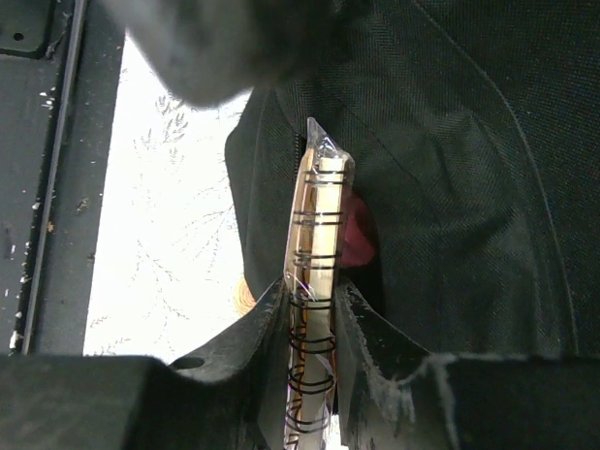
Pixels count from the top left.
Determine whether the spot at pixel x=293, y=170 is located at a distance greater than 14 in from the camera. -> no
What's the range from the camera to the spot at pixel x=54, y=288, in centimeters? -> approximately 28.6 cm
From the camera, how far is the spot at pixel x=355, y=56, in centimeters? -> approximately 16.7 cm
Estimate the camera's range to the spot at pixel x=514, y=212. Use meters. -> approximately 0.145 m
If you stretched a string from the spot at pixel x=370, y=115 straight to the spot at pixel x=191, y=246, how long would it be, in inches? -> approximately 7.1 in
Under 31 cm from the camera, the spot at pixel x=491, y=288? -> yes
